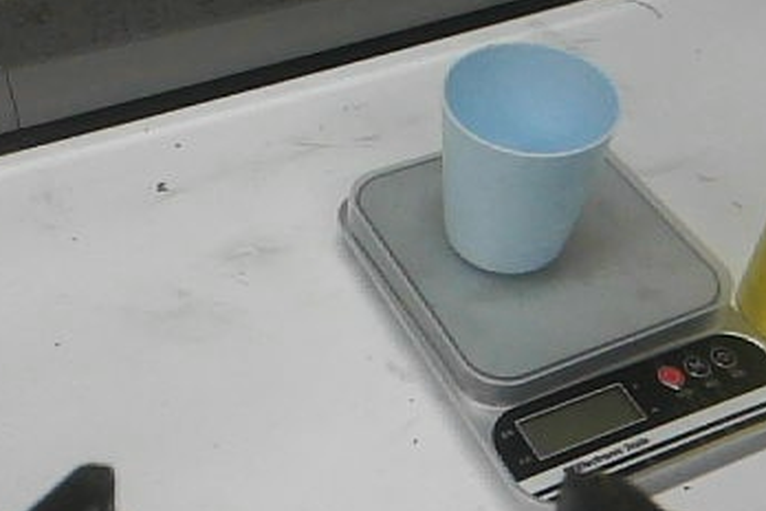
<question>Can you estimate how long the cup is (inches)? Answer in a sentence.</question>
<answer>The actual length of the cup is close to 3.9 in.</answer>
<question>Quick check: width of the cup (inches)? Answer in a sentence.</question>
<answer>The cup has a width of 2.6 in.</answer>
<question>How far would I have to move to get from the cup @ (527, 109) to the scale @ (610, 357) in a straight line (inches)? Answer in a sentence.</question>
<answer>Measured point to point, the cup @ (527, 109) and the scale @ (610, 357) are 4.6 in apart.</answer>
